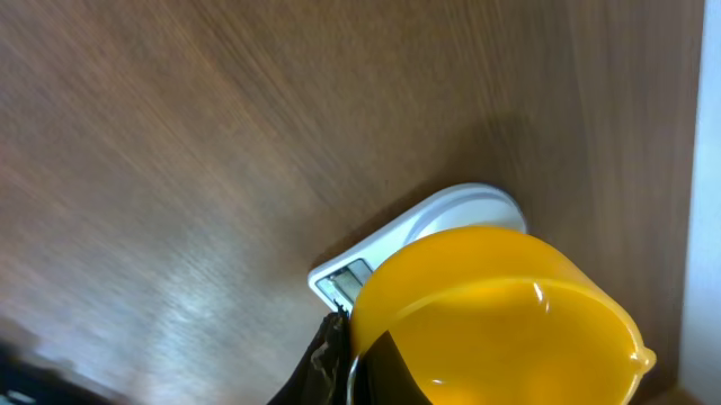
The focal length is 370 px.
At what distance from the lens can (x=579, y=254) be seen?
0.496 m

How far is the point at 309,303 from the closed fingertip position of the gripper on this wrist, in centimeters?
31.6

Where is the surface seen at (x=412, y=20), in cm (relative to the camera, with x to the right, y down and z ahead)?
(4.1, -14.5, 28.9)

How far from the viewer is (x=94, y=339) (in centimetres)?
34.4

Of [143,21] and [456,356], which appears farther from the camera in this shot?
[143,21]

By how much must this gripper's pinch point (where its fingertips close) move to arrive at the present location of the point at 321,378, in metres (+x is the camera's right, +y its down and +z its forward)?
(-0.006, -0.004, -0.034)

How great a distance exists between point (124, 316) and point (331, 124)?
26.6 cm

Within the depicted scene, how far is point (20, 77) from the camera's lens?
23.5 centimetres

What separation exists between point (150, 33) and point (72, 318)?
10.38 inches

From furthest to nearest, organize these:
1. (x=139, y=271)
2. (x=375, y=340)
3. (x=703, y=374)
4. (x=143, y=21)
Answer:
1. (x=703, y=374)
2. (x=139, y=271)
3. (x=143, y=21)
4. (x=375, y=340)

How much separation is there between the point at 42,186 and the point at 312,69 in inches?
8.67

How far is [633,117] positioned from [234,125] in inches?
16.66

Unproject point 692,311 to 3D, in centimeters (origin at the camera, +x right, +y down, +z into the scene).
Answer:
(59.4, 19.3, 64.9)

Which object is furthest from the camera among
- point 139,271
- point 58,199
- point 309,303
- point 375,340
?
point 309,303

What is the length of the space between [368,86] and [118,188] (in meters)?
0.216

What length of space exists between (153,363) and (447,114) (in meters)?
0.390

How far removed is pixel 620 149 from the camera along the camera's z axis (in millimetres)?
422

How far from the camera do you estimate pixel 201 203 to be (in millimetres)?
310

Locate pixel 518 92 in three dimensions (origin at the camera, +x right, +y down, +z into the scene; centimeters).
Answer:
(15.1, -10.6, 34.7)

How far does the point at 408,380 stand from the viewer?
6.1 cm

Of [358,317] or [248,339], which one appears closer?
[358,317]

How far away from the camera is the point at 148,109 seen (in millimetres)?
265

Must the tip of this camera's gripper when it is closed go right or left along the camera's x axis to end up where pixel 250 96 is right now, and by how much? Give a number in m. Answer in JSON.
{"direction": "left", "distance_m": 0.084}

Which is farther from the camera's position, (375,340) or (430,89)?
(430,89)

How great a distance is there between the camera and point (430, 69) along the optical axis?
31.1 cm

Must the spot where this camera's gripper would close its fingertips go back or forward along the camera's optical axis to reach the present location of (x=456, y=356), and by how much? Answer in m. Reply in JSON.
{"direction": "forward", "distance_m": 0.021}

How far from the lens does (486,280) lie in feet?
0.260
